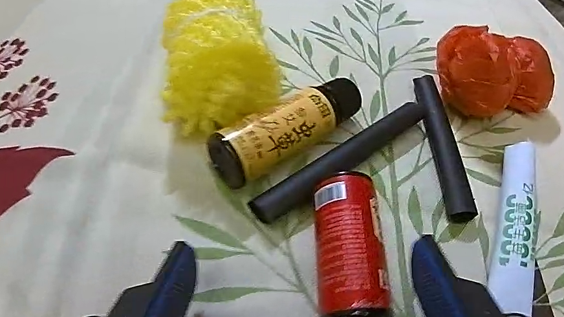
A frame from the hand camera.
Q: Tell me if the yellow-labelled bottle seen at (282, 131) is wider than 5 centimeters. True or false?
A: false
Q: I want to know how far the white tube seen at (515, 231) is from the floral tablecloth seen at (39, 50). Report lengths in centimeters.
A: 28.2 centimeters
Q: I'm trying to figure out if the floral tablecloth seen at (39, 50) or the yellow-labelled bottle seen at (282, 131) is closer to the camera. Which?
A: the yellow-labelled bottle
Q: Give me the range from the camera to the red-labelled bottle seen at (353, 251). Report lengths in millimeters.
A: 122 millimeters
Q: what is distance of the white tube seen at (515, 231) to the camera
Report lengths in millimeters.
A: 142 millimeters
